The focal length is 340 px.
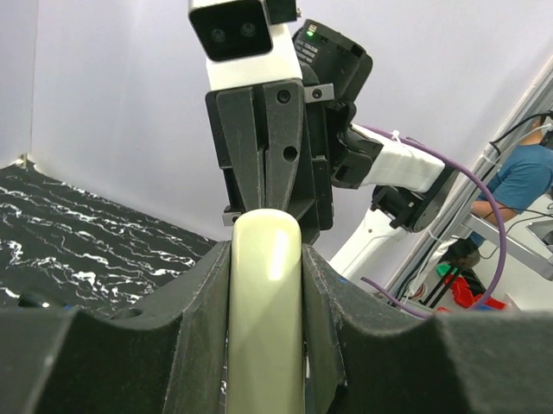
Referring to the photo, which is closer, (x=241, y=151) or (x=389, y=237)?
(x=241, y=151)

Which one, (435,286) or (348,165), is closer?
(348,165)

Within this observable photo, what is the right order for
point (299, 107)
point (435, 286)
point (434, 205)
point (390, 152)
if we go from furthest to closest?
point (435, 286)
point (434, 205)
point (390, 152)
point (299, 107)

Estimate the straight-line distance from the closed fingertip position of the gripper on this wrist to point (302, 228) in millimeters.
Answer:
79

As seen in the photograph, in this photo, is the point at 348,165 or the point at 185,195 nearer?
the point at 348,165

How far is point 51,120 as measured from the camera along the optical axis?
85.5cm

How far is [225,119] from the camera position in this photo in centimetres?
19.9

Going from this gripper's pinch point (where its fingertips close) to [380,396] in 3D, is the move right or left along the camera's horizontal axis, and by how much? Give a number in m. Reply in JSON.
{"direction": "right", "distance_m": 0.019}

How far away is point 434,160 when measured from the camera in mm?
465

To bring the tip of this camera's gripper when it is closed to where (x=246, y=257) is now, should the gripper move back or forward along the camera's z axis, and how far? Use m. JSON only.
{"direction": "back", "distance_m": 0.022}

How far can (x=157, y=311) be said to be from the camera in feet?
0.241

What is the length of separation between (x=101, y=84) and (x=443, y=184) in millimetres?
762

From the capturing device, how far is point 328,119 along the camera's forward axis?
315 mm

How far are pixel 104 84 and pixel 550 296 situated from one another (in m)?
2.873

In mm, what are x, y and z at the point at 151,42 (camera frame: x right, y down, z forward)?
(-261, -368, 738)

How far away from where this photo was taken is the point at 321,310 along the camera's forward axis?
0.088m

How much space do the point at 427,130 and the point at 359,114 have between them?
14.8 cm

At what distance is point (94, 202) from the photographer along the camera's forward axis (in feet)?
2.742

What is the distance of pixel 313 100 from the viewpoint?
20.9cm

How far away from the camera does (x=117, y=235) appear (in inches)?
30.22

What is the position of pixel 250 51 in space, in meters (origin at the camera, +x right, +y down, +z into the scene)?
(-0.012, -0.097, 0.206)

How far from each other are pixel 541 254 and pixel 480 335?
2.792ft

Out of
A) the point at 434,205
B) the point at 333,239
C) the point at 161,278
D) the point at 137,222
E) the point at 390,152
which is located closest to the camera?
the point at 390,152

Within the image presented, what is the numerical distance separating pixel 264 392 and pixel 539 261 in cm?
77.6

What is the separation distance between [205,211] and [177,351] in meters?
0.835

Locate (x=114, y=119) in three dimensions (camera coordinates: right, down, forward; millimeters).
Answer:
(-379, -220, 818)

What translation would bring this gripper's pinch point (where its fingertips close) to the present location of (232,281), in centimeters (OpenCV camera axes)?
(-1.3, 0.9, -2.0)
